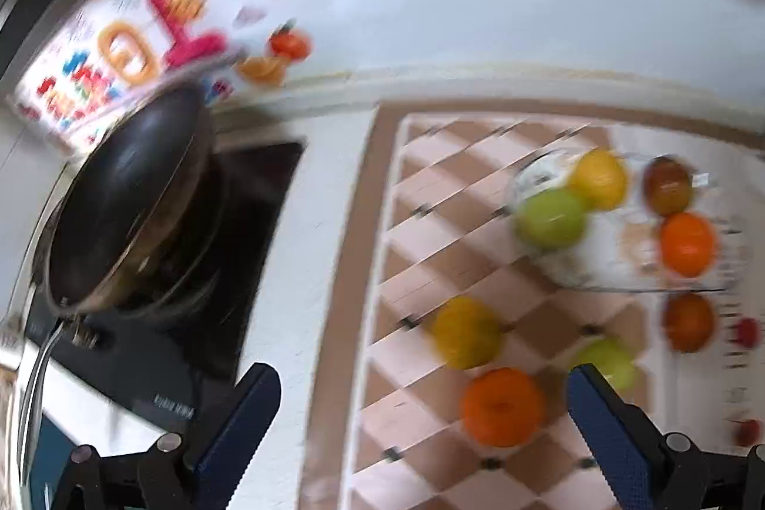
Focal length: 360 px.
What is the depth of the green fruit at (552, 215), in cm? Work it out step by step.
Physical size ≈ 5.3 cm
Endpoints: (552, 188), (552, 248)
Size in the image = 248 - 188 = 60 px
Distance = focal length * physical size / size in the image = 360 * 5.3 / 60 = 31.8 cm
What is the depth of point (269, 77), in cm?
44.0
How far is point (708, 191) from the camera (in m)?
0.316
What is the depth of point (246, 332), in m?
0.351
